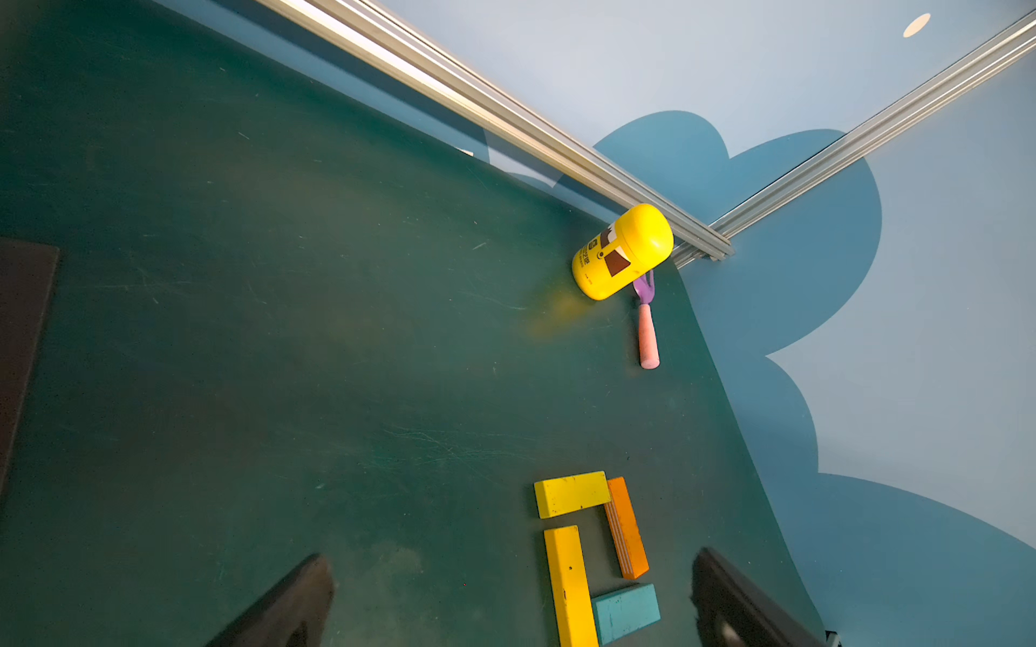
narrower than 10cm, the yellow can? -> yes
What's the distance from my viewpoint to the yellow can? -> about 41.3cm
